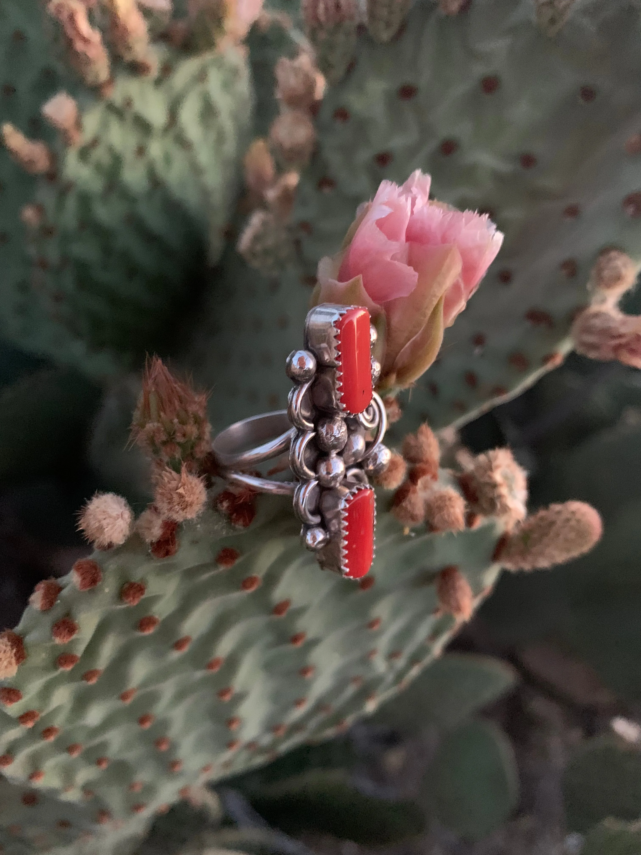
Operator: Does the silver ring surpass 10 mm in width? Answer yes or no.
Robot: yes
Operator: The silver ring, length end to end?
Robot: 40 mm
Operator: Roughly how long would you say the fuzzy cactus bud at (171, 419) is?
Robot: 18 mm
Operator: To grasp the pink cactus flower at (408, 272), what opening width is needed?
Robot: 22 mm
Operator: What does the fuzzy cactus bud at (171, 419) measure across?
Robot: 12 mm
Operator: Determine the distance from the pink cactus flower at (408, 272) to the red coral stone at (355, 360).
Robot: 14 mm
